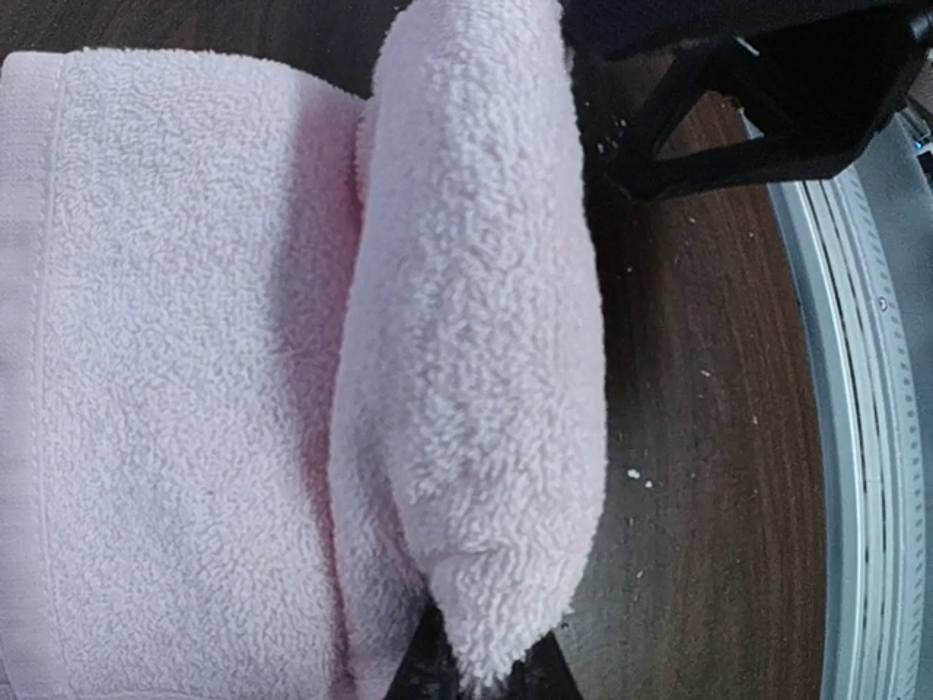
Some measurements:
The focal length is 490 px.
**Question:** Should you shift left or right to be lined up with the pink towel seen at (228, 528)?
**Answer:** Left, as far as I can tell.

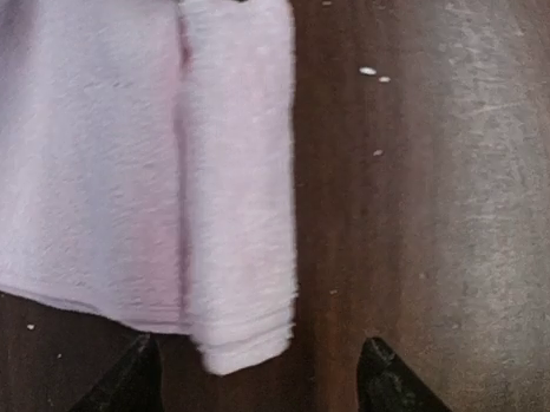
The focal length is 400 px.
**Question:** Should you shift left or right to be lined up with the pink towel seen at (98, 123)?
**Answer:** Left, as far as I can tell.

